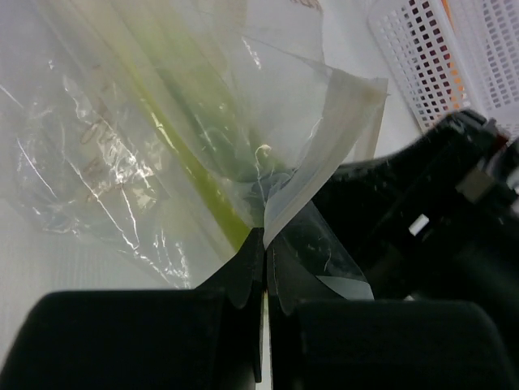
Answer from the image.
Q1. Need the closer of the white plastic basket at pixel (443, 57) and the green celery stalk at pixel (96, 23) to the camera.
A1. The green celery stalk.

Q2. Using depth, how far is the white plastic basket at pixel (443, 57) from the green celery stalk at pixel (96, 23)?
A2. 36.6 cm.

